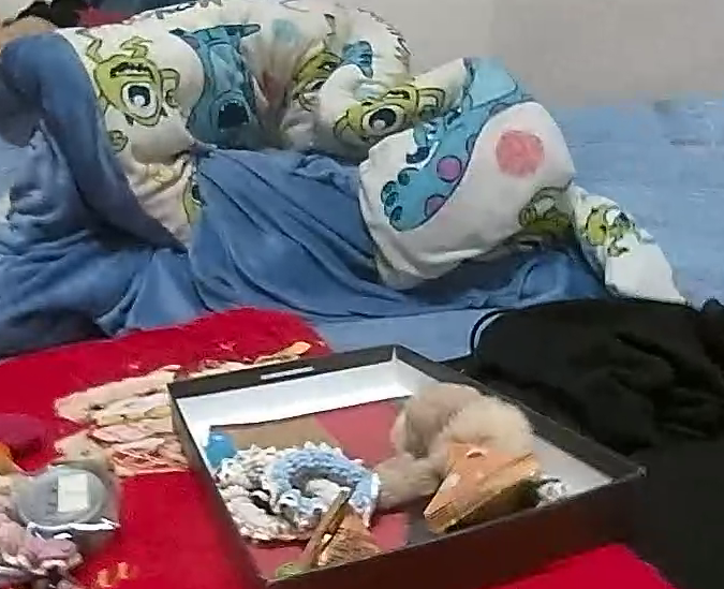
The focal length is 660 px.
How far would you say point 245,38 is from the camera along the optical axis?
1.202m

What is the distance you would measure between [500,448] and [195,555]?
175mm

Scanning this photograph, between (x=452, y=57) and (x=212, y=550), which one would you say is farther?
(x=452, y=57)

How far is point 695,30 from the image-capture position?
0.955 m

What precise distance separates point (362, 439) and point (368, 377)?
0.363 ft

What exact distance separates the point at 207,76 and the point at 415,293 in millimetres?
539

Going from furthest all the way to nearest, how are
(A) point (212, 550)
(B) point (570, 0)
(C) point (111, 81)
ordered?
(B) point (570, 0) > (C) point (111, 81) > (A) point (212, 550)

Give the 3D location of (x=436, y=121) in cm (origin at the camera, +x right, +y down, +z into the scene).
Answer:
(11.9, -30.1, 111.3)

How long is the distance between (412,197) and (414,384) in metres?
0.521

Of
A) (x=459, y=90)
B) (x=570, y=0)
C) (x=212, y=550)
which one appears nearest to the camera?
(x=212, y=550)

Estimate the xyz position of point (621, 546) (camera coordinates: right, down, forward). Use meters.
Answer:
(0.138, 0.131, 0.313)

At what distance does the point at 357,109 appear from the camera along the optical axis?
118.6 cm

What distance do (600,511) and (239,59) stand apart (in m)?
1.119

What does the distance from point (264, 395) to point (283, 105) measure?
0.935 metres

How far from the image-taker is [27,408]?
614 mm

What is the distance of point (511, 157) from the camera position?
1008 millimetres

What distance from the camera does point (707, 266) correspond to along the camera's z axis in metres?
0.938

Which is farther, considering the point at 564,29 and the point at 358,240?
the point at 564,29

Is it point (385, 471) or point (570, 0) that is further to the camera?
point (570, 0)

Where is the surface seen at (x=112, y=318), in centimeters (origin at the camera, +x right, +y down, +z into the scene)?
(-38.3, 2.1, 97.0)

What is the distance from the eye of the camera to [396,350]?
600 mm

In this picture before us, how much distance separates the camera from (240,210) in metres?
1.088

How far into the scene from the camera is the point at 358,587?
25.7 centimetres
